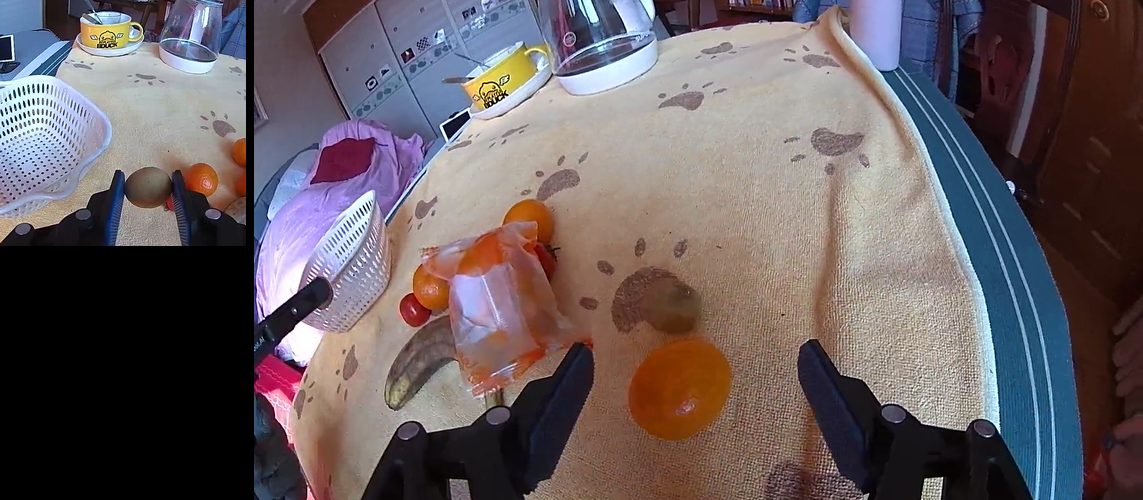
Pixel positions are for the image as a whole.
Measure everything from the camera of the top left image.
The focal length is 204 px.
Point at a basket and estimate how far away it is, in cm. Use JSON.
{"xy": [23, 141], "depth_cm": 23.4}
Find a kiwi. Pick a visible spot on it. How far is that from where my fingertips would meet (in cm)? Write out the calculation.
Where the fingertips would meet: pixel (146, 178), depth ≈ 13.1 cm
Kiwi: pixel (147, 187), depth ≈ 11.1 cm
Forward = object depth − fingertip depth = 11.1 − 13.1 = -2.0 cm
Right of the fingertips ≈ 0.1 cm
Down from the fingertips ≈ 0.0 cm
Straight-line distance = √(forward² + right² + down²) = √((-2.0)² + 0.1² + 0.0²) = 2.0 cm
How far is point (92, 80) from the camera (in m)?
0.367
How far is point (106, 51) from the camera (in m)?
0.443
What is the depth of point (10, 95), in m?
0.214
